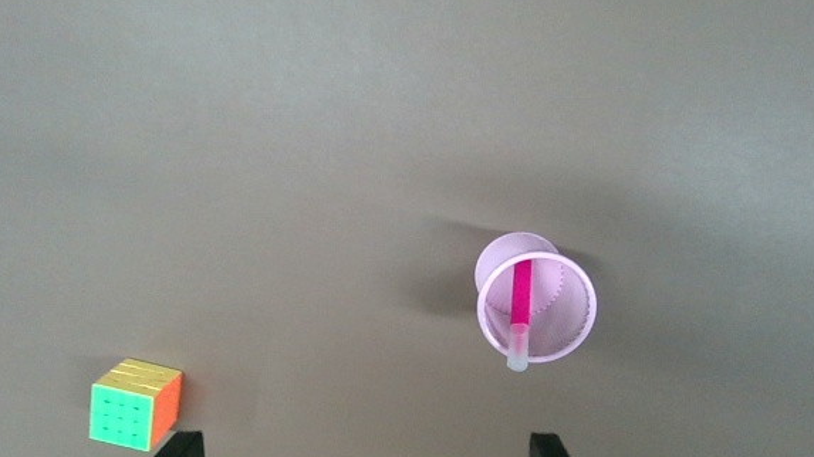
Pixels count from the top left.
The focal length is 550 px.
Question: Tell me the width of the colour cube at (x=137, y=396) in the real world.
Answer: 0.081 metres.

Question: From where the camera stands, is the pink marker at (x=519, y=339) or the colour cube at (x=137, y=396) closer?
Answer: The pink marker.

Question: Measure how far the colour cube at (x=137, y=396) and the pink marker at (x=519, y=339) are from each other.
Answer: 0.355 metres.

